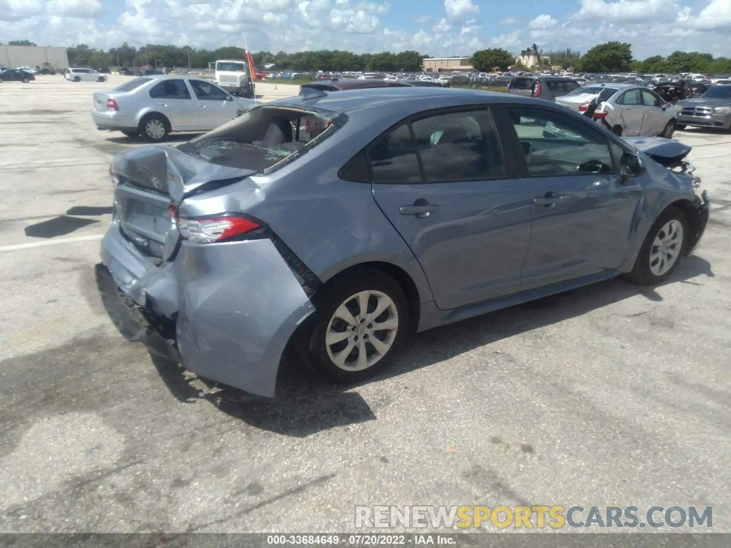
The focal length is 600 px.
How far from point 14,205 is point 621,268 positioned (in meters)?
7.47

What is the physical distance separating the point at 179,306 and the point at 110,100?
43.3 feet

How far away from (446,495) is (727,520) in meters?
1.24

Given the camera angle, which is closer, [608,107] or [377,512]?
[377,512]

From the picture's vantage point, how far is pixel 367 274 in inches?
135

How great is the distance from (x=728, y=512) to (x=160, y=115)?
592 inches

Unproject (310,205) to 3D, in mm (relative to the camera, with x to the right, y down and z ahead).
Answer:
(-297, -368, 3215)

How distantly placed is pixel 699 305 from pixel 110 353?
183 inches

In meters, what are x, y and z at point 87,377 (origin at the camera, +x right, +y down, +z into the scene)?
(-1.72, 0.64, 3.71)

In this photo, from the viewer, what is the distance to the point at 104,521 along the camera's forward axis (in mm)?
2574

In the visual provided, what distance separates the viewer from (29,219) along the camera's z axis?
726 cm

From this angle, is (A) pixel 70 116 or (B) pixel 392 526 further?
(A) pixel 70 116

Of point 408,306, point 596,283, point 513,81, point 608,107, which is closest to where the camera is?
point 408,306

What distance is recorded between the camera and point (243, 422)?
3287mm

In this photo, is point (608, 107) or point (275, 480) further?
point (608, 107)

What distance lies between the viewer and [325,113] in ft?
12.2

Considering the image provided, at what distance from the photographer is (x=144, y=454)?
3002 mm

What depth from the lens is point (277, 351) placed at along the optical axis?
3062 millimetres

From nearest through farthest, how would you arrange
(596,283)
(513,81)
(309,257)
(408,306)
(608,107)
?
(309,257) → (408,306) → (596,283) → (608,107) → (513,81)

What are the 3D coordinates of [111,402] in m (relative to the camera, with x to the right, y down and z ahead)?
(-1.46, 0.74, 3.45)

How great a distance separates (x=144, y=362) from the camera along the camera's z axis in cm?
390

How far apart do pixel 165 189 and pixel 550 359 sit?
8.81 feet

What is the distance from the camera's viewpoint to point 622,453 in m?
3.09
